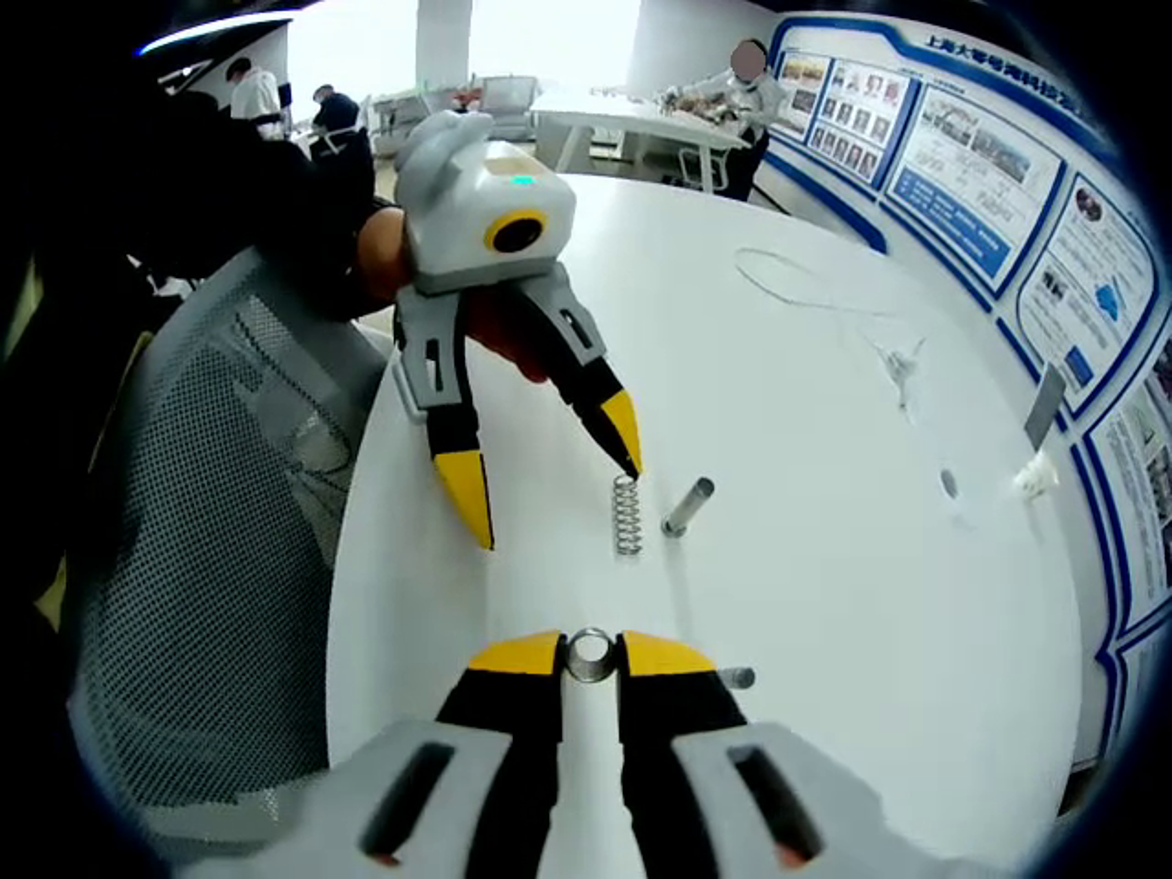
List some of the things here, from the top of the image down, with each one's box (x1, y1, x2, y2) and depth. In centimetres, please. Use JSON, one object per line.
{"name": "white table", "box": [328, 176, 1080, 877], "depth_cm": 27.1}
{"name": "metal spring", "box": [612, 474, 643, 557], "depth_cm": 25.0}
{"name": "metal cylinder", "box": [661, 478, 714, 538], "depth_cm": 23.8}
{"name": "metal cylinder", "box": [718, 667, 756, 690], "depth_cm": 14.8}

